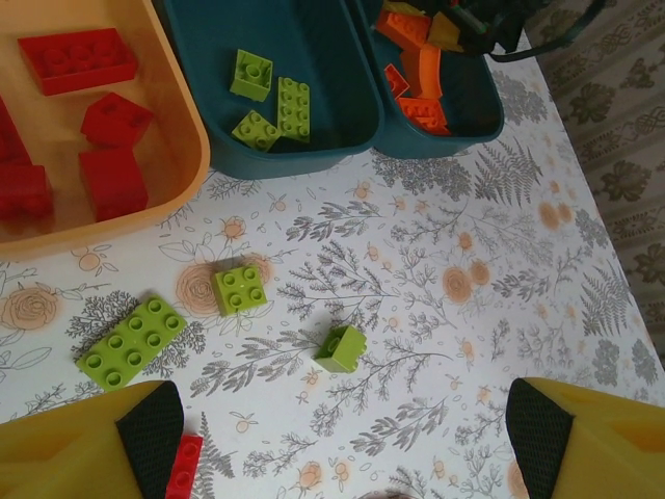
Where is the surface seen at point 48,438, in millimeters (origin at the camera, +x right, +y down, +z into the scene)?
(-51, 33, 70)

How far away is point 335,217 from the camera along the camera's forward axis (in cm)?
37.9

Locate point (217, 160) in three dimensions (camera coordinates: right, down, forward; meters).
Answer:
(-0.090, -0.068, 0.307)

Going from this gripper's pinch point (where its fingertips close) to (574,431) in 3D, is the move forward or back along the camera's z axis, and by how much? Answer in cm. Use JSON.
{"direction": "back", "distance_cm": 2.6}

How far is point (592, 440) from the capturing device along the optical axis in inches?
2.48

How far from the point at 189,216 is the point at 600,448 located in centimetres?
30.1

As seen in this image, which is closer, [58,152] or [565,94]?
[58,152]

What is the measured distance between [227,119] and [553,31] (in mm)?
645

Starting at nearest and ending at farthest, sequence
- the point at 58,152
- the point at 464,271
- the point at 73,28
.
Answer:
the point at 58,152
the point at 73,28
the point at 464,271

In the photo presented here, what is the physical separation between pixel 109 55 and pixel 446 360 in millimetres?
385

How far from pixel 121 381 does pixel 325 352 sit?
14.9 cm

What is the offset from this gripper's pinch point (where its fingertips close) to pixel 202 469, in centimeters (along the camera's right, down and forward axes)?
(-9.2, 11.3, 17.6)

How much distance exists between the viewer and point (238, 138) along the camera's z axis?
0.328 meters

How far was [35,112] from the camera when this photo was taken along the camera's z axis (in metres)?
0.277

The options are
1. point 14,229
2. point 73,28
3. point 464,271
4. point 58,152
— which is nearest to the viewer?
point 14,229

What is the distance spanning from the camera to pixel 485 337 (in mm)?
428

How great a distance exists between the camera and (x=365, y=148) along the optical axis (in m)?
0.333

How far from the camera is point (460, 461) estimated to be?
370 mm

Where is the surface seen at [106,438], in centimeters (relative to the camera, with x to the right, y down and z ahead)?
(-3.8, 3.1, 6.6)

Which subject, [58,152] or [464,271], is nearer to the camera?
[58,152]

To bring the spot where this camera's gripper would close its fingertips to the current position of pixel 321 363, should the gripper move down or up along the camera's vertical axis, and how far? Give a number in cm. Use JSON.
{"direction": "down", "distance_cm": 5.7}

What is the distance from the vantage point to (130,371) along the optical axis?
25.7 cm

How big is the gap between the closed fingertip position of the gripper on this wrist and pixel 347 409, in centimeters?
25.7

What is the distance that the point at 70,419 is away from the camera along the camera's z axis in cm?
7.2

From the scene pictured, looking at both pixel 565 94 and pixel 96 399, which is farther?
pixel 565 94

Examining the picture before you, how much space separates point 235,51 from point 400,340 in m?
0.309

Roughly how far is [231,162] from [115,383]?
0.167m
